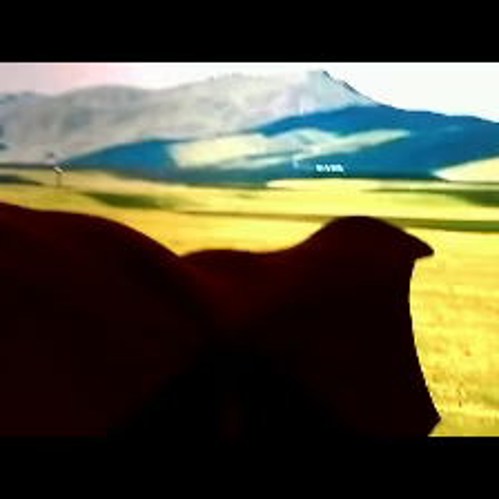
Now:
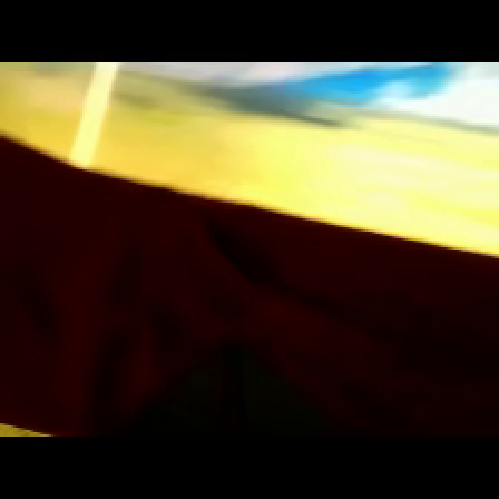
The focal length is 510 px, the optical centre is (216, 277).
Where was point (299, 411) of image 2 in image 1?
on the gripper
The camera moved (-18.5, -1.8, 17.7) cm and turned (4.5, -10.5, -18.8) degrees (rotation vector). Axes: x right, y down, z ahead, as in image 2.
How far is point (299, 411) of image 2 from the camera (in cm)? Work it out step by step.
Same point in image 1: it moves with the camera, so can't triangulate
Depth by eye ≈ 11.8 cm
